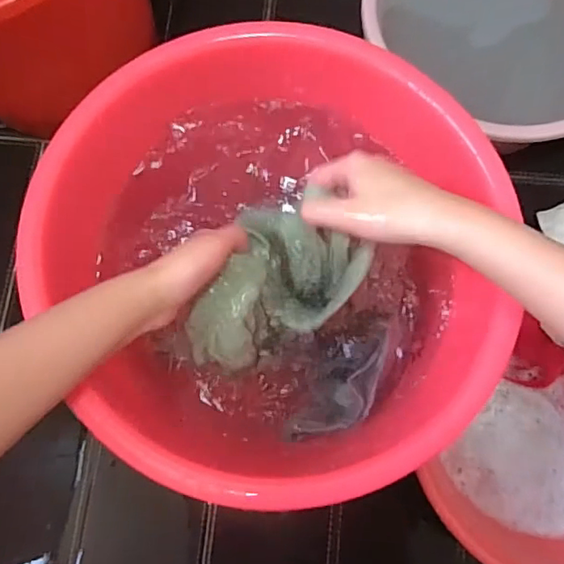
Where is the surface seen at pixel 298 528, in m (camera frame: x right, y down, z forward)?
(0.025, 0.368, 0.786)

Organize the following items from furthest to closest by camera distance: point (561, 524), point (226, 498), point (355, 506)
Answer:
point (355, 506), point (561, 524), point (226, 498)

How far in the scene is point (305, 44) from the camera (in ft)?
1.45

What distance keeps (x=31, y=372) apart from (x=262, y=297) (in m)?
0.19

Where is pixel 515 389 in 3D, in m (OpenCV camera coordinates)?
(0.280, 0.129, 0.633)

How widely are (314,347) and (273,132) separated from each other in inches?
7.98

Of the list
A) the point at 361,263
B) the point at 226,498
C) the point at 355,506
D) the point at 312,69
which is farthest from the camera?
the point at 355,506

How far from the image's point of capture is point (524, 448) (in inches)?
24.22

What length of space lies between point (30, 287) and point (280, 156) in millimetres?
240

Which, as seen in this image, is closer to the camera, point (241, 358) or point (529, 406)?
point (241, 358)

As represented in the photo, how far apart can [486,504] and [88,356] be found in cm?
49.8

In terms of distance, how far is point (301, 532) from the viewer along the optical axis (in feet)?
2.57

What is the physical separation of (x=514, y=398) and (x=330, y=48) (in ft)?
1.49

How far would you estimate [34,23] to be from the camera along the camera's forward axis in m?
0.66

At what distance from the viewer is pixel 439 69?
69.3 centimetres

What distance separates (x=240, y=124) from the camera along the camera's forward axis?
0.49 meters

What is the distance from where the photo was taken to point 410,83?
418 millimetres

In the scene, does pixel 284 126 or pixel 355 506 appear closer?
pixel 284 126

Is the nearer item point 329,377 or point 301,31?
point 301,31

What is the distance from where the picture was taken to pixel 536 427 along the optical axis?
2.039 feet

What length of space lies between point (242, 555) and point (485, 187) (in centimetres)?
62.7

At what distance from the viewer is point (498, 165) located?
394 millimetres

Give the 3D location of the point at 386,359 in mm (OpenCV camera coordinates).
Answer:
(96, 71, 483)
